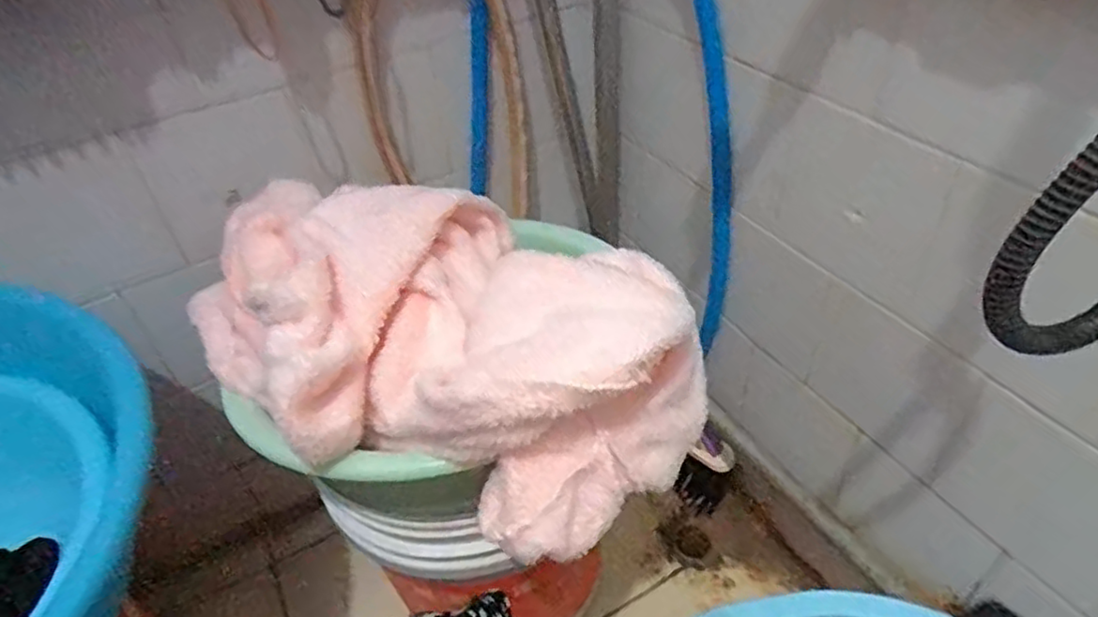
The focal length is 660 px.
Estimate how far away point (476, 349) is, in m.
0.442
